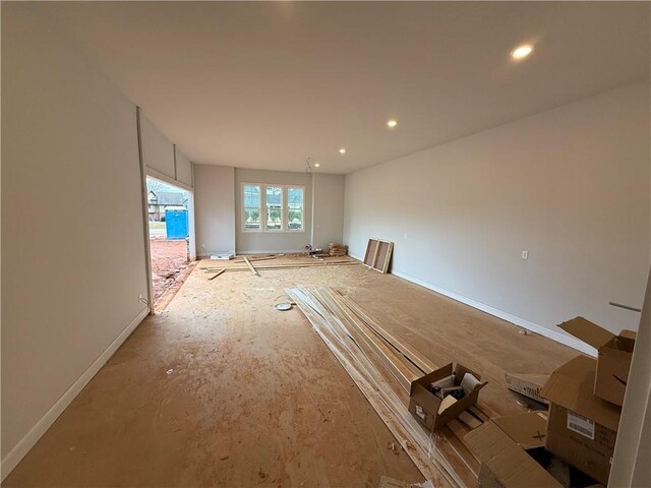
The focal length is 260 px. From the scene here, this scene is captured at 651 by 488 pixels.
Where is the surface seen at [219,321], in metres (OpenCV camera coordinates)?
(-1.36, 1.00, 3.27)

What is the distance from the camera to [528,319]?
330 cm

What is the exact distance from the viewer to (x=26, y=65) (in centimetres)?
152

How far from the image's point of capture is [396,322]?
3.37m

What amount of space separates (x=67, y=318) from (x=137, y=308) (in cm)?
130

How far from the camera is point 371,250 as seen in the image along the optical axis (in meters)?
6.86

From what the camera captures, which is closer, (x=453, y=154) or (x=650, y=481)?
(x=650, y=481)

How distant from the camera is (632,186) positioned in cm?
244

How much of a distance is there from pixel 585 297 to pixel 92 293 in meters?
4.81

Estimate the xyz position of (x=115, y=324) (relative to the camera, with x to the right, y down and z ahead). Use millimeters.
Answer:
(-2084, 802, 2539)

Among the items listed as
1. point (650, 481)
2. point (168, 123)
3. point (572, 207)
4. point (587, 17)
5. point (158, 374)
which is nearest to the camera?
point (650, 481)

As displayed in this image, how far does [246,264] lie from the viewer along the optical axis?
6477mm

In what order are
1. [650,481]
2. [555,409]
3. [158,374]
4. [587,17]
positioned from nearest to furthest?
[650,481] → [555,409] → [587,17] → [158,374]

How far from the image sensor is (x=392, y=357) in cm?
247

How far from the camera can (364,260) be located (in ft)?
23.0

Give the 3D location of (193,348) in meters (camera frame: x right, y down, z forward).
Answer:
(-1.36, 1.08, 2.64)

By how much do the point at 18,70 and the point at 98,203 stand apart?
40.3 inches

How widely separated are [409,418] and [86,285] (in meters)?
2.68

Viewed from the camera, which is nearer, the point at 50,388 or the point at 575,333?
the point at 575,333

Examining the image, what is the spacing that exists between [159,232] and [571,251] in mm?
15623

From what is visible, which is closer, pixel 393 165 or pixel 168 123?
pixel 168 123

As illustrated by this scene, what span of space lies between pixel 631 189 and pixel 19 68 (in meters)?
4.80

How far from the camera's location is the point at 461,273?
4.28 meters
